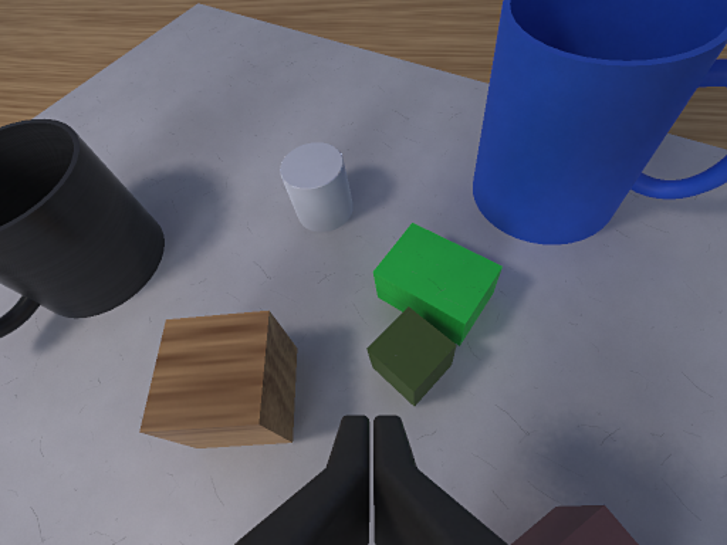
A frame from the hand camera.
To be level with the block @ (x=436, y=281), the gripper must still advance 9.9 cm.
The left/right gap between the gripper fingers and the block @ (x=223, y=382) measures 6.0 cm to the left.
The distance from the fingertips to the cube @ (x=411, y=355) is 7.8 cm.
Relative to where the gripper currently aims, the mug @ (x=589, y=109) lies 8.5 cm to the right and 9.9 cm up.
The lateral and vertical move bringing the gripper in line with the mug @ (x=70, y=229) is 14.9 cm to the left and 5.1 cm up.
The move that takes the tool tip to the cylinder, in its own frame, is 3.0 cm to the left, 7.3 cm up and 13.1 cm forward.
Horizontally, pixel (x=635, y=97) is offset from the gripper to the right.
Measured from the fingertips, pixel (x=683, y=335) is 18.2 cm away.
